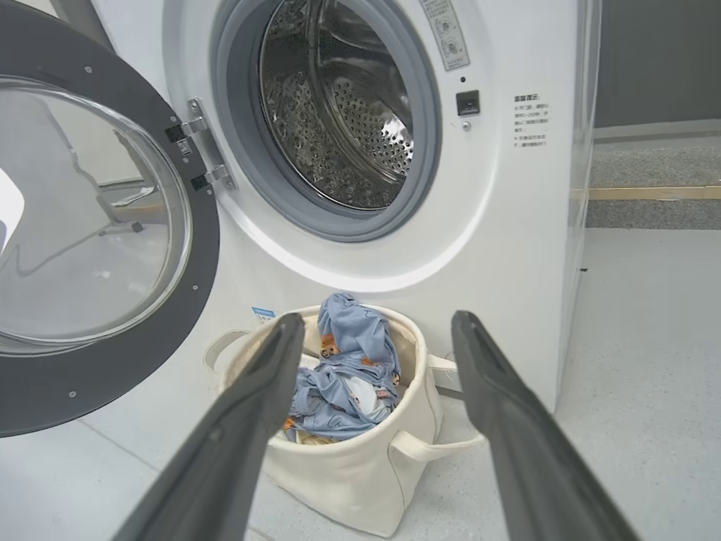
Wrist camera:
the basket near (350, 481) depth (millimetres) ... 402
the drum near (343, 113) depth (millimetres) ... 798
pixel (162, 188) depth (millimetres) ... 507
pixel (550, 179) depth (millimetres) ... 355
